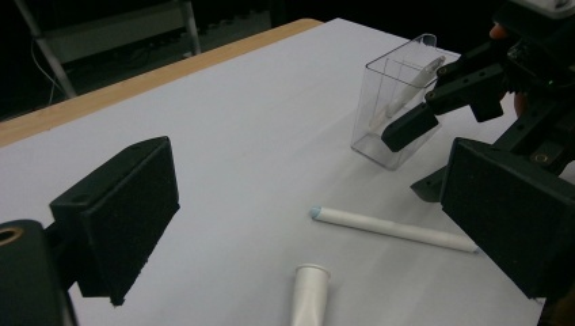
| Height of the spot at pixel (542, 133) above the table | 126 mm |
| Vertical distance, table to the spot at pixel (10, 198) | 0 mm |
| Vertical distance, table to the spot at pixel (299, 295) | 22 mm |
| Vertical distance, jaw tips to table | 151 mm |
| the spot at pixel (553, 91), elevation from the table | 144 mm |
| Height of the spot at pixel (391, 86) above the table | 94 mm |
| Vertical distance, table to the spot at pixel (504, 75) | 139 mm |
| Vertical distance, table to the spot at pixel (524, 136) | 126 mm |
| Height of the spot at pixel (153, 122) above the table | 0 mm |
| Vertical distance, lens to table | 230 mm |
